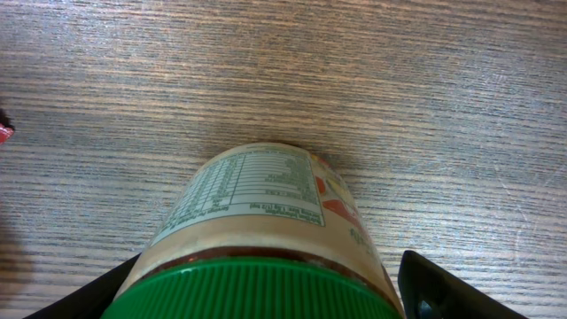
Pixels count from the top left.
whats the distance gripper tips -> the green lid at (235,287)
approx 4.5 cm
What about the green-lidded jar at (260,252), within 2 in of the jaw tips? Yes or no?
yes
